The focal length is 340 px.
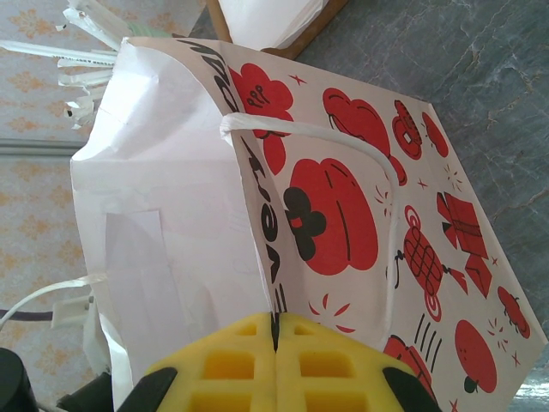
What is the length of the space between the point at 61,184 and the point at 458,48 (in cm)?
86.7

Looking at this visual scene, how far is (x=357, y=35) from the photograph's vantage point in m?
0.346

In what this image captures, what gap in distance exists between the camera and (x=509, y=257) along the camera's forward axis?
0.260 metres

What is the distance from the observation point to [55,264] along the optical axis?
0.739 meters

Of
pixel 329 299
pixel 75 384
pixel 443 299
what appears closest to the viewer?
pixel 329 299

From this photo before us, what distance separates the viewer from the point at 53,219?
77.1 centimetres

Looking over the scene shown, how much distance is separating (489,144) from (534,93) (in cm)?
4.4

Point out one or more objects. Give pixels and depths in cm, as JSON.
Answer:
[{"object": "paper bag", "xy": [342, 197], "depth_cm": 13.8}]

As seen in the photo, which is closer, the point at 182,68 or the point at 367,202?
the point at 182,68

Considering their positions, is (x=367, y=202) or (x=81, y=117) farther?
(x=81, y=117)

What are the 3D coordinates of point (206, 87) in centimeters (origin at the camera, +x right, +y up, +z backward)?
(-2.2, 3.5, -10.2)

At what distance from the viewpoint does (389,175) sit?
6.37 inches

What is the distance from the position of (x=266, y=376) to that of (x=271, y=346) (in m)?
0.010

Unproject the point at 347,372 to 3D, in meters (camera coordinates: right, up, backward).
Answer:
(0.014, -0.035, -0.068)

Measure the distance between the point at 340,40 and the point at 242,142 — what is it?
316 millimetres

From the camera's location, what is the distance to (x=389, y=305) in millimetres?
139

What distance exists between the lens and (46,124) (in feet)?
2.453

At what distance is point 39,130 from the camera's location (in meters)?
0.762
